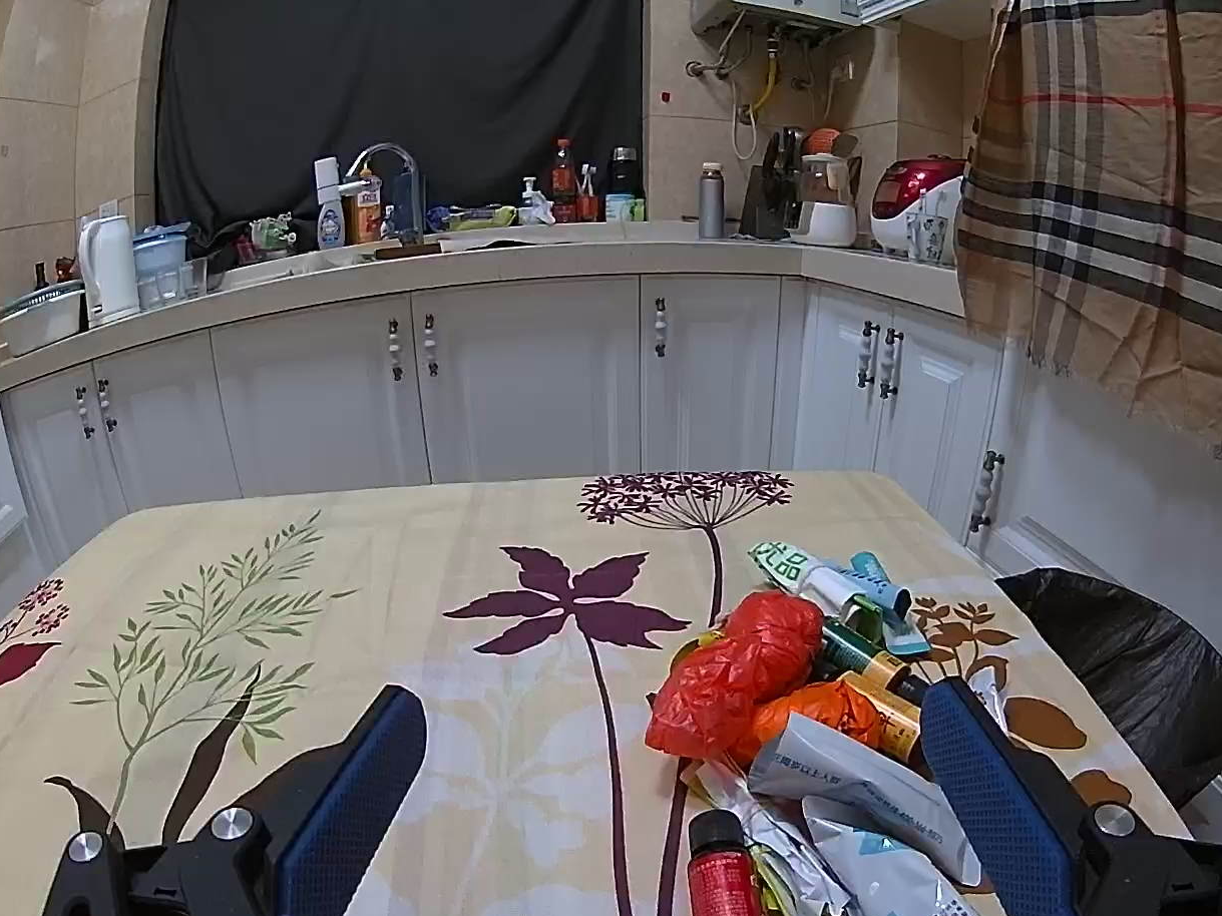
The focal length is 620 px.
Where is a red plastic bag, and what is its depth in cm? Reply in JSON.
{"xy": [704, 705], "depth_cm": 22.3}
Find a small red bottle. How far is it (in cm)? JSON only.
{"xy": [726, 913], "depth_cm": 16.5}
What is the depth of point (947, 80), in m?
1.173
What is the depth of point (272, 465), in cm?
106.7
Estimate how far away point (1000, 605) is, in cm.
34.0
